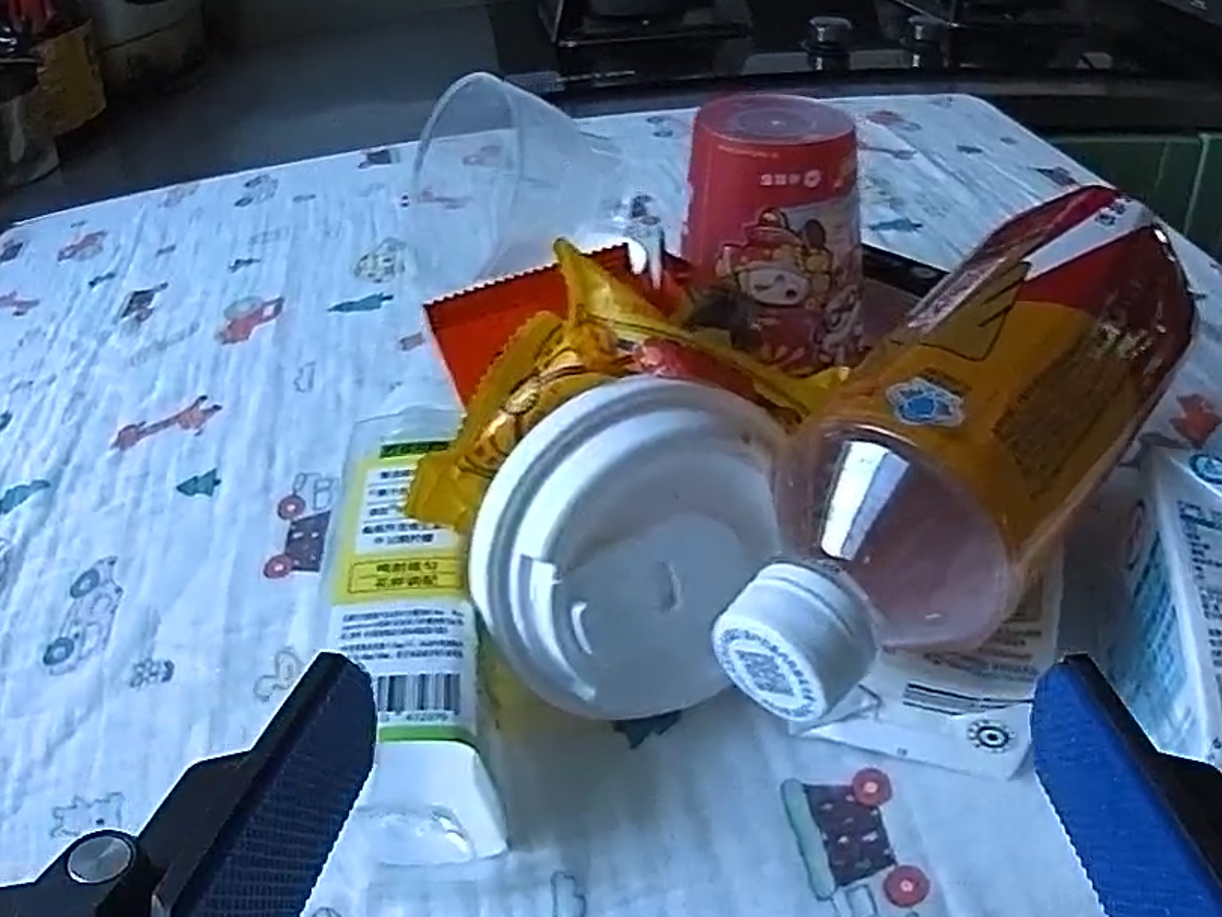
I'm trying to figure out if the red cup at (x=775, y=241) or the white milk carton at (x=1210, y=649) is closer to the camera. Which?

white milk carton

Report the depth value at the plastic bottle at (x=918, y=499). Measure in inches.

7.2

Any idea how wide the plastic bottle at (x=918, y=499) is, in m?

0.058

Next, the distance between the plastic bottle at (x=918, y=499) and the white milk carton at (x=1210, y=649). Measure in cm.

7.8

